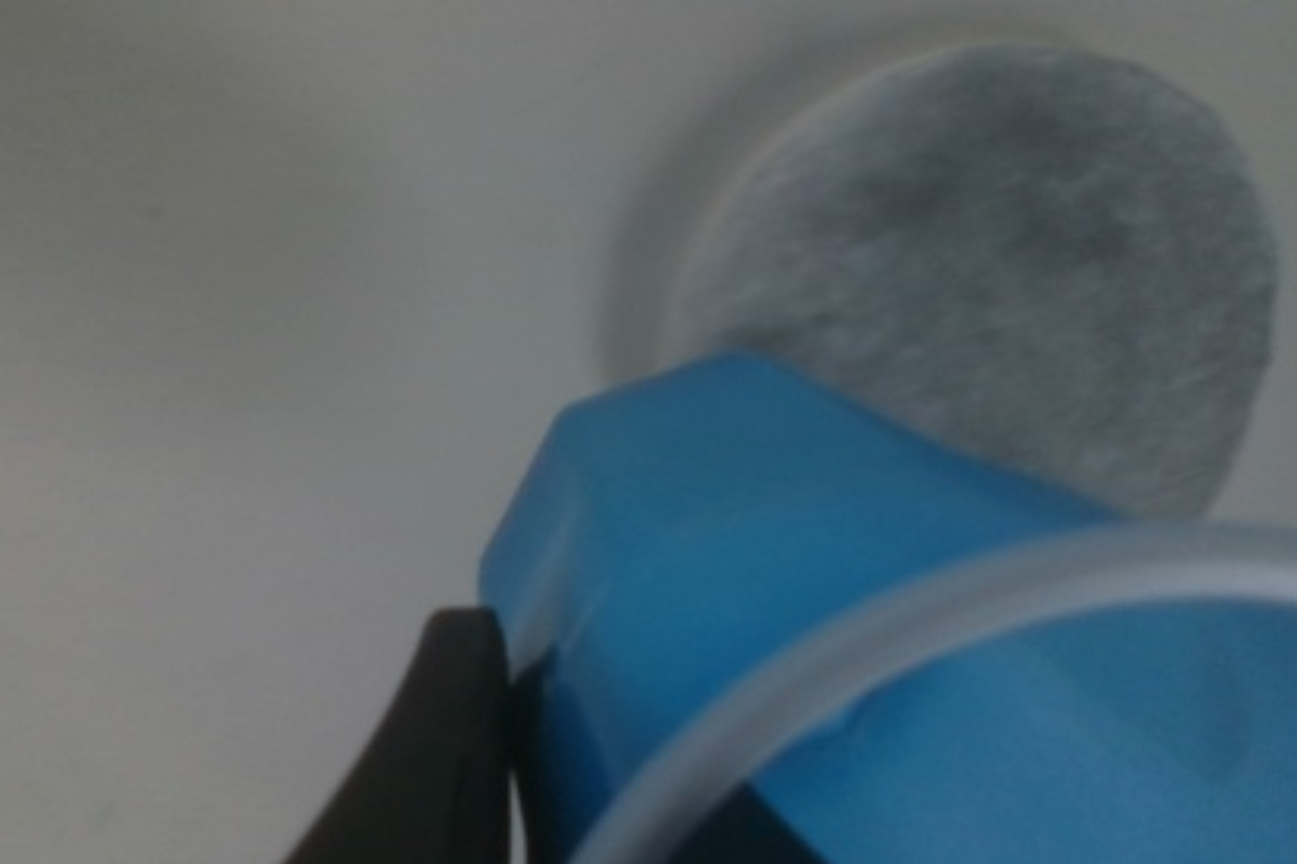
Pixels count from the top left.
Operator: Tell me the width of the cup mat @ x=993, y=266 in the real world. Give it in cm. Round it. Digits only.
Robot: 6
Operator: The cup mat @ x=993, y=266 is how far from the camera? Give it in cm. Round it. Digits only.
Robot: 21
